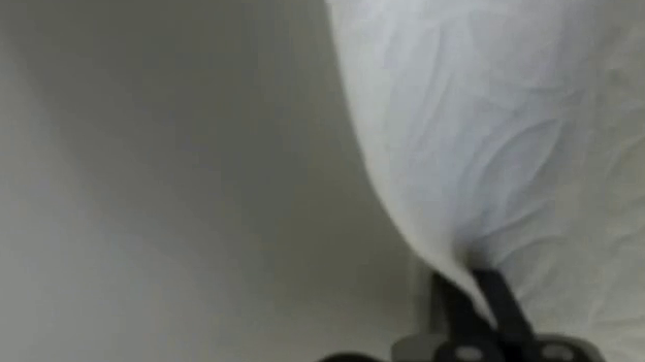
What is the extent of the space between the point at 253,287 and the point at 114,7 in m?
0.06

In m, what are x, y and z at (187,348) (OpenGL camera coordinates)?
(-0.030, -0.037, -0.164)

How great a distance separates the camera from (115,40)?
0.456 feet

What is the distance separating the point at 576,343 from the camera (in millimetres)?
129

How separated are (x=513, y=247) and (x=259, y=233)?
55 mm

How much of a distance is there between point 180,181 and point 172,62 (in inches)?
0.91

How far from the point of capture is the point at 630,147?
0.16 meters

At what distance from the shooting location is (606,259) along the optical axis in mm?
162

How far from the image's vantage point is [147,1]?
0.14m

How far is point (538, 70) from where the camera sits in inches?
5.96

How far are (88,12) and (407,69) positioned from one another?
5.9 centimetres

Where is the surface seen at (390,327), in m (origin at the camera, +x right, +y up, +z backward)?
(0.015, -0.033, -0.169)

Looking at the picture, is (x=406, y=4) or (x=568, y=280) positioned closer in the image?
(x=406, y=4)

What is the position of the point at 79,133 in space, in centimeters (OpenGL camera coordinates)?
(-4.5, 0.9, -14.4)

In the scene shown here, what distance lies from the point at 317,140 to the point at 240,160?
0.02 meters

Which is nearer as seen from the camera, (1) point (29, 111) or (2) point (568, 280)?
(1) point (29, 111)

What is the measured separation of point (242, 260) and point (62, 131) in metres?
0.04

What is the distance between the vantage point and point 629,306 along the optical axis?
0.16m

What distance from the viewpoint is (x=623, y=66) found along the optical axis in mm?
152

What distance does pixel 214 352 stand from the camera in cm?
16.5
